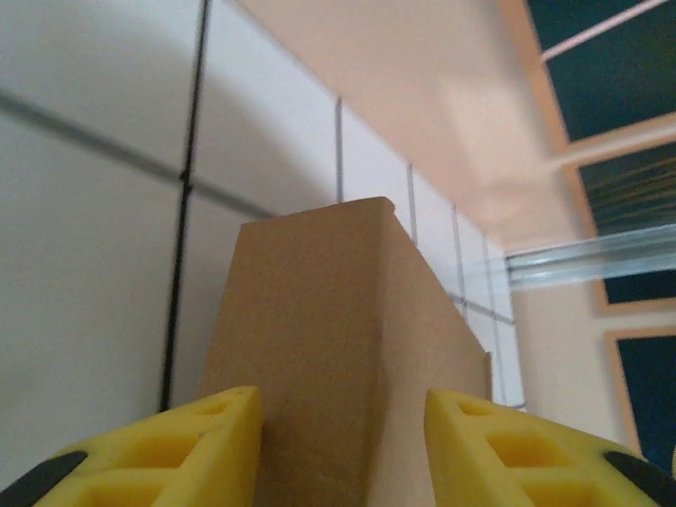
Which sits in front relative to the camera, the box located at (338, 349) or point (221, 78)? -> box located at (338, 349)
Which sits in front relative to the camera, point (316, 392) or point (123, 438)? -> point (123, 438)
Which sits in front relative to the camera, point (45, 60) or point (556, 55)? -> point (45, 60)
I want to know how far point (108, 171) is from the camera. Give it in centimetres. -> 12.8
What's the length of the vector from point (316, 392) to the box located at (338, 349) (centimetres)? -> 1.1
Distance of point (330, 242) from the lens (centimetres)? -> 11.1
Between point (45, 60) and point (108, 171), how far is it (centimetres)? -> 3.4
